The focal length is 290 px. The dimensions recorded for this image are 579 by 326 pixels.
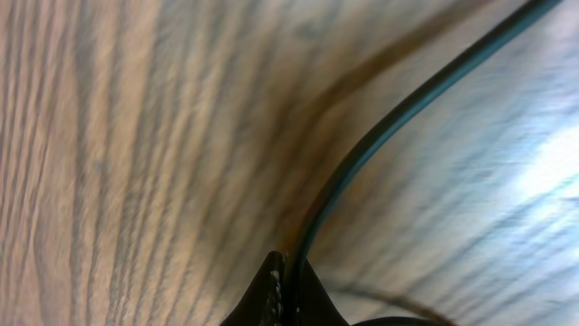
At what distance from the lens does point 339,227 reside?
0.091 meters

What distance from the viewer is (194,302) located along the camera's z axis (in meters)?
0.121

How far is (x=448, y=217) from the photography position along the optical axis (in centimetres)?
8.1

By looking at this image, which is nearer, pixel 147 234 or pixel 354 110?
pixel 354 110

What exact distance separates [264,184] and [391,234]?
41mm

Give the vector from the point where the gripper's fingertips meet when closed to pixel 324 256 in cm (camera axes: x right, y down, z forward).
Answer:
(1.2, -0.3, 0.1)

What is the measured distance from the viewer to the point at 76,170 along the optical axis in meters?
0.110

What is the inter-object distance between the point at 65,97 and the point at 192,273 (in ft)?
0.253

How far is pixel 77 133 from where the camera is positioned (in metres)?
0.102

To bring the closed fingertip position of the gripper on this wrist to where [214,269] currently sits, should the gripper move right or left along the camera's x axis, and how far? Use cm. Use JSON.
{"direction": "left", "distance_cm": 2.8}

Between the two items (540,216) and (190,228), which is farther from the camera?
(190,228)

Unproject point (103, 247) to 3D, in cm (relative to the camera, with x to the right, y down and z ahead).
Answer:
(-7.9, 3.5, 12.3)

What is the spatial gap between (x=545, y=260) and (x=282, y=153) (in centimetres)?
7.8

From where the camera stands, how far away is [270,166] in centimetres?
8.8

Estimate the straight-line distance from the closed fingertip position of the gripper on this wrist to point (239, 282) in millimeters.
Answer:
27

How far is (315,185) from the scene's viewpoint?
0.286 feet

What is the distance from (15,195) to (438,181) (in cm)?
16.3

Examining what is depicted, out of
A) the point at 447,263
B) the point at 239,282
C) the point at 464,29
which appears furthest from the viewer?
the point at 239,282

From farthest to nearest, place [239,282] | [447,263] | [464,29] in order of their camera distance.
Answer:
[239,282] → [447,263] → [464,29]

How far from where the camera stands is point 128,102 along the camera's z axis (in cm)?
9.2

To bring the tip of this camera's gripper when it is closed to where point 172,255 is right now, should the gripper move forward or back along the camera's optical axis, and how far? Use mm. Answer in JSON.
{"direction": "forward", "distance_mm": 19}

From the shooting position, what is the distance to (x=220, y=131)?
8.8cm

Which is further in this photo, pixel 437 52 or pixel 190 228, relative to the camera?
pixel 190 228

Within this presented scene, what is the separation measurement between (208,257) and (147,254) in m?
0.028

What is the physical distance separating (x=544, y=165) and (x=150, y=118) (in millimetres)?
109

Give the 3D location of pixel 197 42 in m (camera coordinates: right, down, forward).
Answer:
(-0.025, -0.033, 0.080)

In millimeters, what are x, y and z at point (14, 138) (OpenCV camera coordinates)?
(-105, -10, 111)
